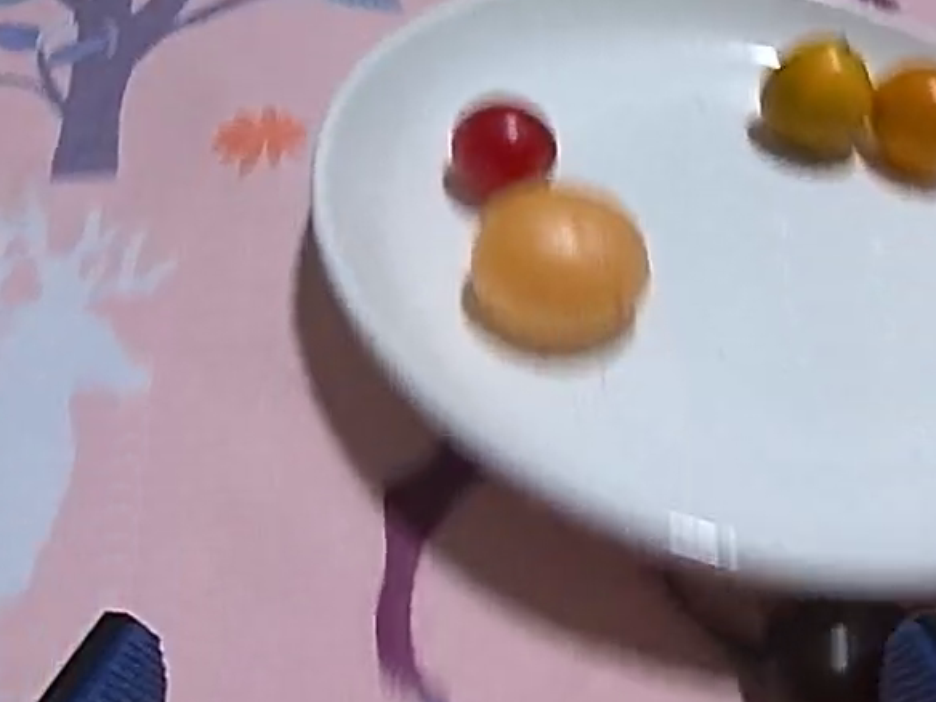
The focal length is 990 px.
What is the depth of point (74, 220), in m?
0.284
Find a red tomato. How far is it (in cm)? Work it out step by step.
Pixel: (502, 146)
Edges: (448, 167), (548, 125)
Span in pixels = sqrt((548 - 448)^2 + (167 - 125)^2) = 108 px
Real span ≈ 3.1 cm
Depth = focal length * real span / span in pixels = 990 * 3.1 / 108 = 28.4 cm
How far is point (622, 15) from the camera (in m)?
0.340
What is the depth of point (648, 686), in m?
0.197
